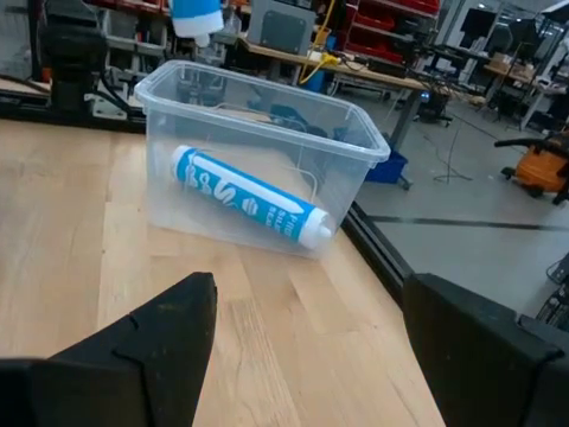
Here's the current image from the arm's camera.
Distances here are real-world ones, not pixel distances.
Please estimate how far point (479, 165) lies from point (206, 403).
Answer: 4.20 m.
Where along the depth axis is point (206, 403), counting from the camera?
Answer: 0.27 m.
At what distance from the camera does point (432, 330) appear?
Answer: 0.09 m.
How far does the camera sit from point (25, 69)?
Answer: 2.55 m.
What's the camera's distance to point (428, 134)?
Answer: 4.33 m.
From where this photo was taken, how far away is point (499, 171)?
Answer: 3.87 m.
Say whether point (479, 165) sits closer to the lens than point (373, 197) does. Reply YES or NO.
Answer: NO.
